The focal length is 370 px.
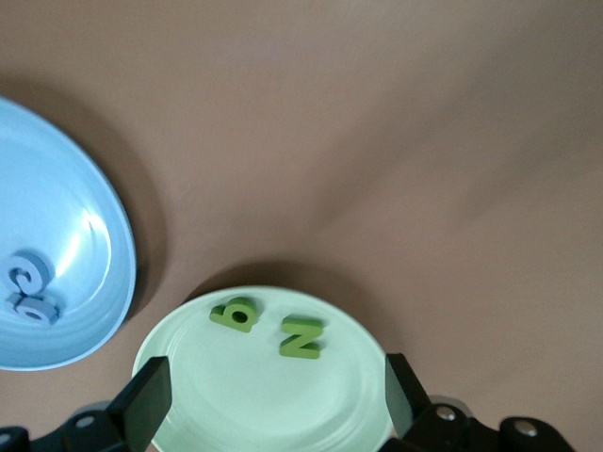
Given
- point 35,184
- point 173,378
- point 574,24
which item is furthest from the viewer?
point 173,378

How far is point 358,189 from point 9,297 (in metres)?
0.262

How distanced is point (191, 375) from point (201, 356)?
0.066 feet

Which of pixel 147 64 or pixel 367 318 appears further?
pixel 367 318

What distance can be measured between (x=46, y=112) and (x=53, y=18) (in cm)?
5.7

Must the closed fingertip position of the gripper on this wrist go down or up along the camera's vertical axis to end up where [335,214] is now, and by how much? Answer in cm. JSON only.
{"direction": "up", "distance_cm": 6.9}

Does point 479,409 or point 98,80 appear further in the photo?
point 479,409

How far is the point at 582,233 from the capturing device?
0.813 ft

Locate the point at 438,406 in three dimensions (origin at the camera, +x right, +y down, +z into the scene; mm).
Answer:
(40, 54, 108)

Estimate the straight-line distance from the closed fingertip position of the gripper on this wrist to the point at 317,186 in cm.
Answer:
12.0

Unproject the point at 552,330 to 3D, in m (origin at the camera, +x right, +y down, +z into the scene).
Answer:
(0.188, 0.078, 0.273)

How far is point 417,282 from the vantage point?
0.264m

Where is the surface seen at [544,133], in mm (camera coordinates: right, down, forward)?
(152, -59, 227)

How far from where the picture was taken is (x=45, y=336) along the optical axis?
10.90 inches

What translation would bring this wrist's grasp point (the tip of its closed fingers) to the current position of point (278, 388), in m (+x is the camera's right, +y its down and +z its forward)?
(-0.010, 0.072, 0.133)

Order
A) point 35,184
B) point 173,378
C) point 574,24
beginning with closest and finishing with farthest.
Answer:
1. point 574,24
2. point 35,184
3. point 173,378

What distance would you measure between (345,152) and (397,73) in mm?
56

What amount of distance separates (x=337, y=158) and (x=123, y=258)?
6.24 inches

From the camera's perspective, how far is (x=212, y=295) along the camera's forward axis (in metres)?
0.242

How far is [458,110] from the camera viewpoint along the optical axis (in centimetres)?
22.5

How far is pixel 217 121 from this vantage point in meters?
0.233

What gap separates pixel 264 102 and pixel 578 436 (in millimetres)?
369

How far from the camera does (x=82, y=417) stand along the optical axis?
0.103m

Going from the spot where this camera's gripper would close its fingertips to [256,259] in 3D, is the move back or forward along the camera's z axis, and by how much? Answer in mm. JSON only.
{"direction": "forward", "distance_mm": 100}

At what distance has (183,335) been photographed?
277 millimetres

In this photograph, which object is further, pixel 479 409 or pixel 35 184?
pixel 479 409

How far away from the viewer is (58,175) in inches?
9.55
